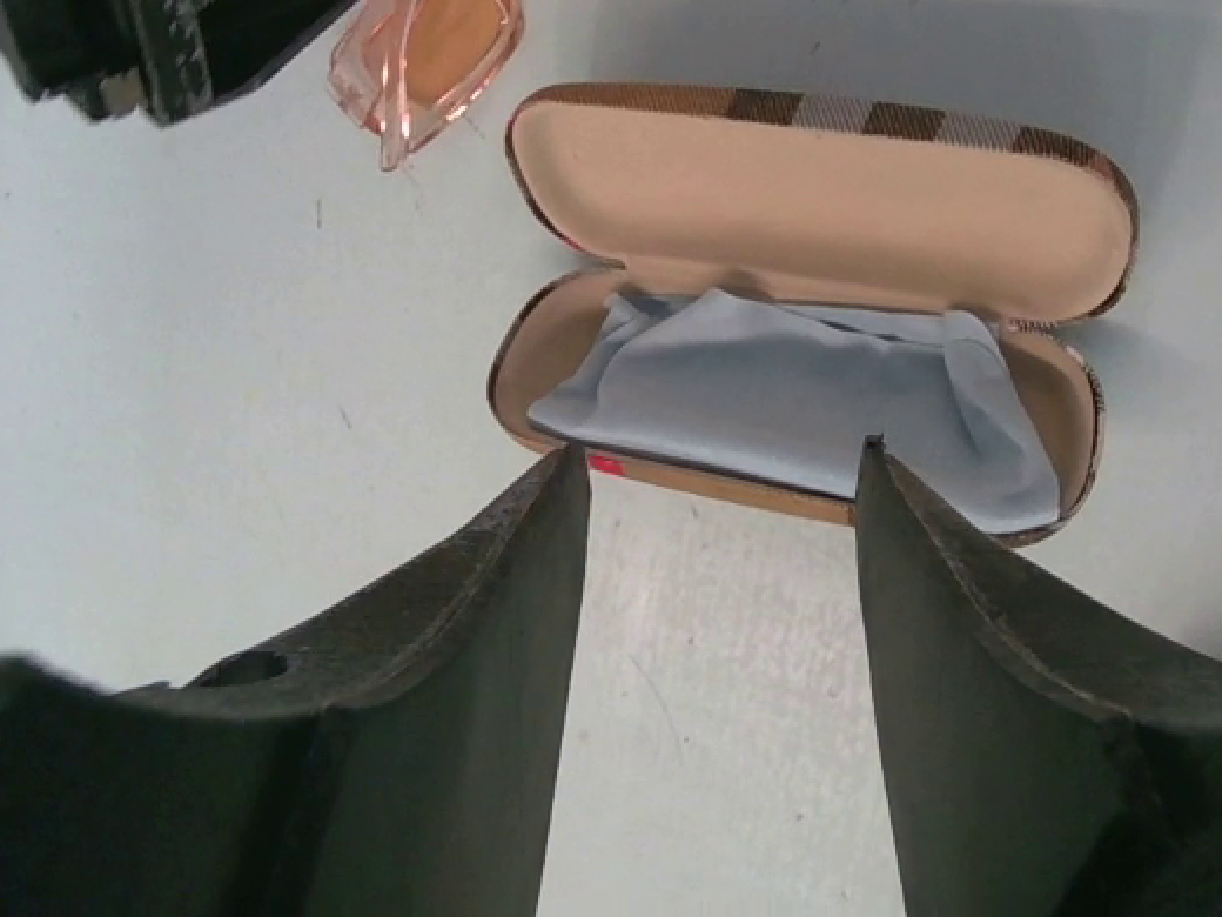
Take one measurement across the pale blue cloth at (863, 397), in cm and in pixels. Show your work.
Real size ≈ 12.1 cm
Edge pixels: (598, 339), (1036, 435)
Size in pixels = √((1036 − 598)² + (435 − 339)²) = 448 px
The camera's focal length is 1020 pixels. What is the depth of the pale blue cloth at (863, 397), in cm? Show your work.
Depth = focal length × real size / size in pixels = 1020 × 12.1 / 448 = 27.5 cm
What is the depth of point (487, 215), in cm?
31.7
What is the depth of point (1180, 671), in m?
0.07
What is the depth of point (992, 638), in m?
0.08
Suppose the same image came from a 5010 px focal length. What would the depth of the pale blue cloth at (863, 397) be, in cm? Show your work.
Depth = focal length × real size / size in pixels = 5010 × 12.1 / 448 = 135.3 cm
